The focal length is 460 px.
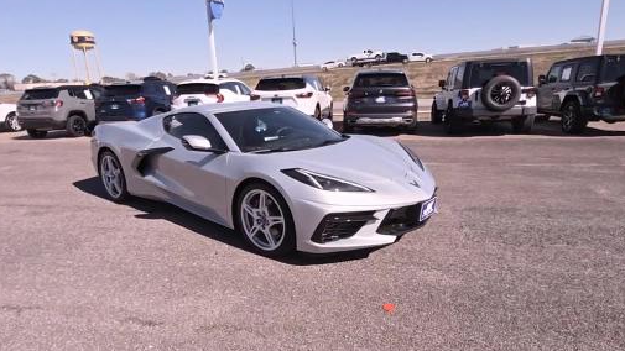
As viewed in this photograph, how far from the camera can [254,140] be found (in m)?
4.42

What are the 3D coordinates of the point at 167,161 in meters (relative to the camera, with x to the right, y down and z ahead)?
(-1.55, -0.15, 4.90)

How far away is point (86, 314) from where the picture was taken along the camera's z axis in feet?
10.3

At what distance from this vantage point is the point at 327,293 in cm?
332

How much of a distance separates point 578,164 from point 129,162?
22.5 feet

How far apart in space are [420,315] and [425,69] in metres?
37.8

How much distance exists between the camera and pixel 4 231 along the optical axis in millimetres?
4930

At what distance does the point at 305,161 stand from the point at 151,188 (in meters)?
2.14

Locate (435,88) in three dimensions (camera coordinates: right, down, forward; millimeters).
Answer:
(7554, -5375, 28695)

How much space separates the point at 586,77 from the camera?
1061 centimetres

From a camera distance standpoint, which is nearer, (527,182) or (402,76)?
(527,182)

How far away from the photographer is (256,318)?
3.02m

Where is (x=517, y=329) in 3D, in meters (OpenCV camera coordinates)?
(1.27, 0.95, 2.83)

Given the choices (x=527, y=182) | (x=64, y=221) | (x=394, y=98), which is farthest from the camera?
(x=394, y=98)

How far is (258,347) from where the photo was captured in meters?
2.71

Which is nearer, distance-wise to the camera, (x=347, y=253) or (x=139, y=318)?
(x=139, y=318)

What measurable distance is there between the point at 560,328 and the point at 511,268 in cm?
85

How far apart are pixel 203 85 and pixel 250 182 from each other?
9.75m

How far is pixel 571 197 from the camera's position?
18.6ft

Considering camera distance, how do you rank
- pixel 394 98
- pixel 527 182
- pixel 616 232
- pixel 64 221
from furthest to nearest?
pixel 394 98
pixel 527 182
pixel 64 221
pixel 616 232

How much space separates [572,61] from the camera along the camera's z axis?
11321 mm

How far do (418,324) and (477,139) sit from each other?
28.6 ft

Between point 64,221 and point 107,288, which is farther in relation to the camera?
point 64,221
